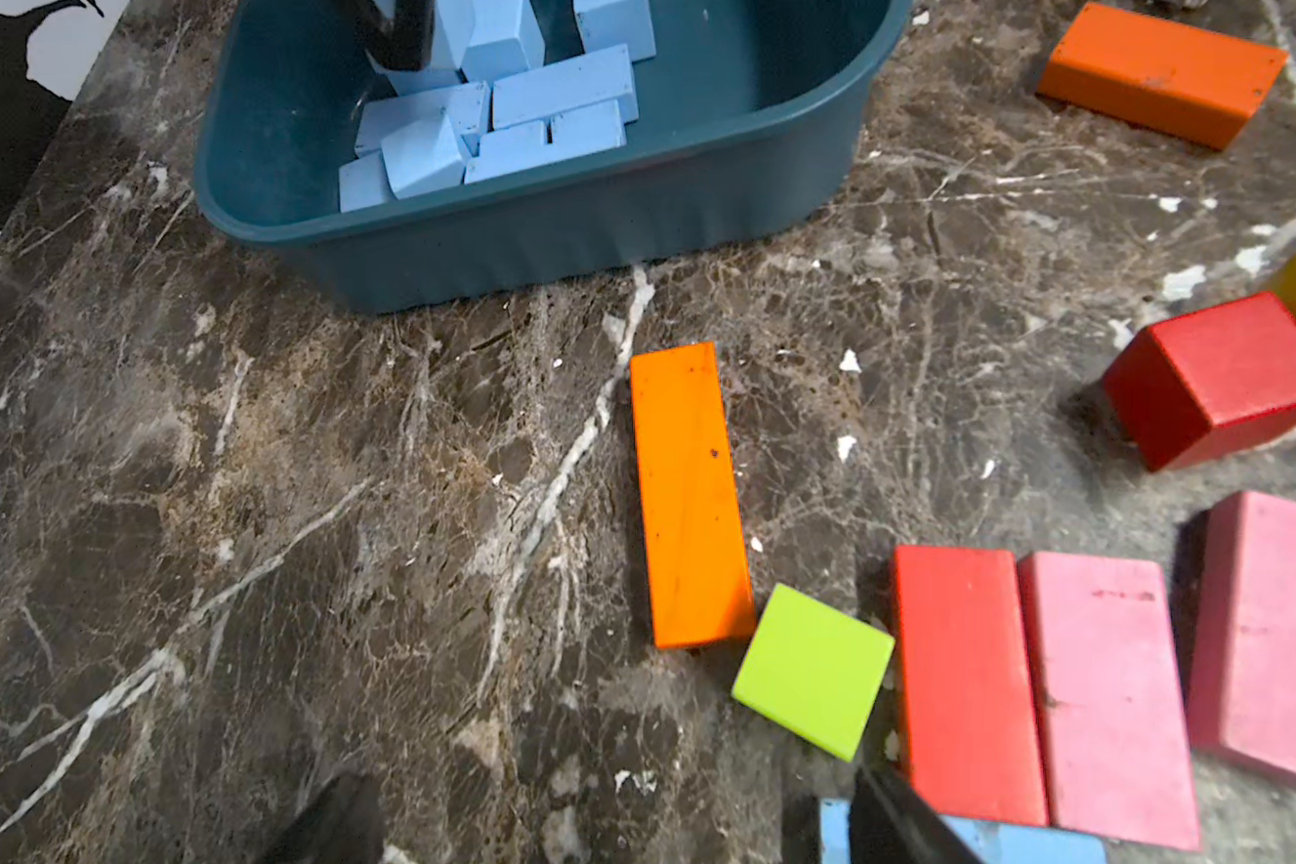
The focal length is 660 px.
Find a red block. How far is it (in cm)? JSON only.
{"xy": [967, 709], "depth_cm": 16.1}
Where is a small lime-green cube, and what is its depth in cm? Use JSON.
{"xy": [817, 656], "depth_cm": 16.1}
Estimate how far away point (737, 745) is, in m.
0.184
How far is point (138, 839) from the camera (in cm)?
21.5
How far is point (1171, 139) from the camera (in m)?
0.220
